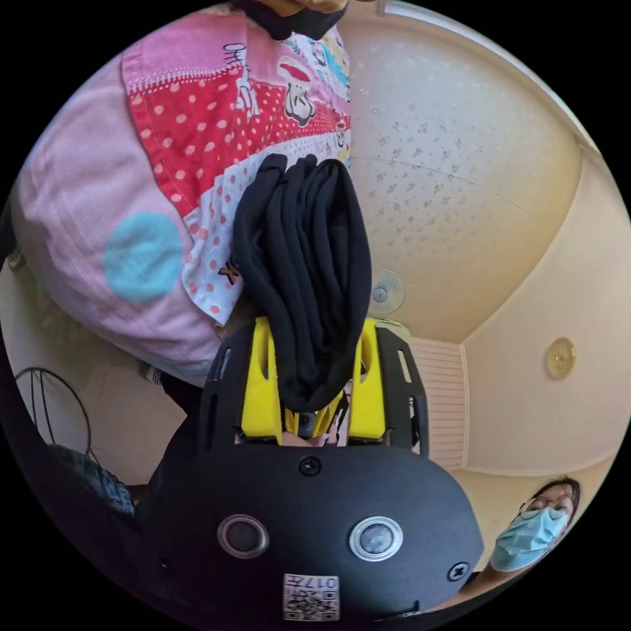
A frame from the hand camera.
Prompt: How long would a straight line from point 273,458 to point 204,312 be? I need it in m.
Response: They're about 0.175 m apart.

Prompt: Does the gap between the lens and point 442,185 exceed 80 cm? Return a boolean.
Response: true

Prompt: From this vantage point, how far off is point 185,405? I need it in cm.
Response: Approximately 48.2 cm.

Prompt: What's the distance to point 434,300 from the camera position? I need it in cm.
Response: Around 229.0 cm.

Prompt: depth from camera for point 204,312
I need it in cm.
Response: Somewhere near 17.6 cm.

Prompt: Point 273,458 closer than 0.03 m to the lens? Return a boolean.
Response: false

